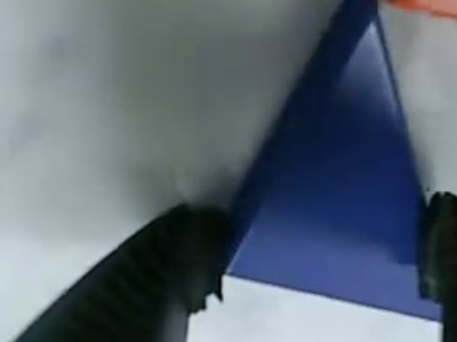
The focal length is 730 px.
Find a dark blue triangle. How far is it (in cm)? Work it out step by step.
Pixel: (333, 175)
Opposite edges: (245, 175), (412, 150)
Size in pixels = √((412 - 245)² + (175 - 150)²) = 169 px
Physical size ≈ 2.8 cm
Depth = focal length × physical size / size in pixels = 730 × 2.8 / 169 = 12.1 cm
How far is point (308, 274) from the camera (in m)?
0.13
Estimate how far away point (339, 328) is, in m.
0.14
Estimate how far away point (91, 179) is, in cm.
11.6
